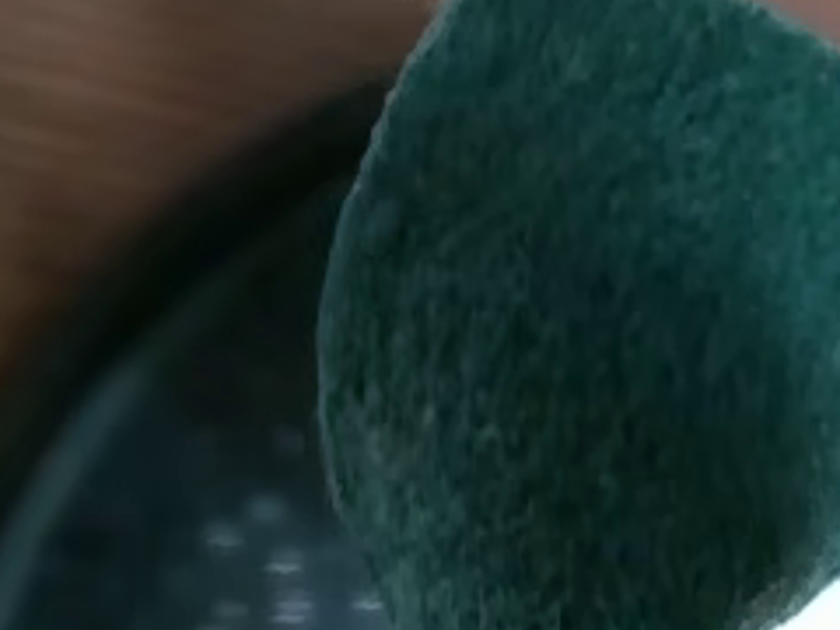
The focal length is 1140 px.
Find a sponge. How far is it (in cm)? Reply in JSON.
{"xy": [694, 313], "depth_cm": 9.3}
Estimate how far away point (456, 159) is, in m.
0.098
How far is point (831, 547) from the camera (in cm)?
9.1
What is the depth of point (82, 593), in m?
0.210
